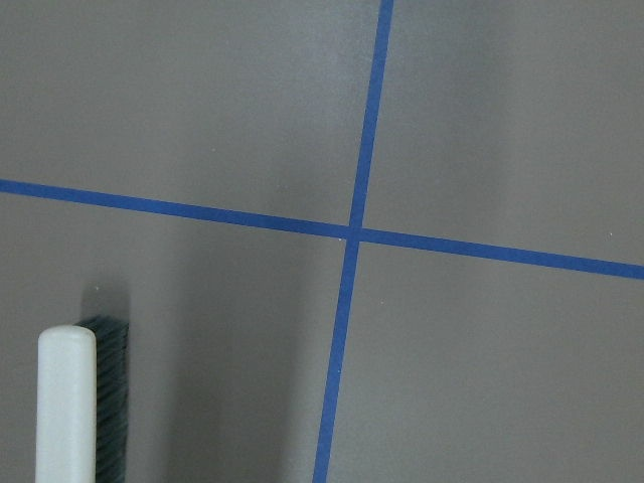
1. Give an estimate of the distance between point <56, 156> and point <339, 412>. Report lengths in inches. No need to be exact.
About 11 in
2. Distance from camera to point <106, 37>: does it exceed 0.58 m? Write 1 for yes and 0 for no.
0
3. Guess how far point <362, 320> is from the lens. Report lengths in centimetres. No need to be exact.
About 34 cm
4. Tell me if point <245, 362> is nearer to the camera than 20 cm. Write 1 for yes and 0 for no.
0
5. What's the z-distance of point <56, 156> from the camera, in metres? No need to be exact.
About 0.36 m
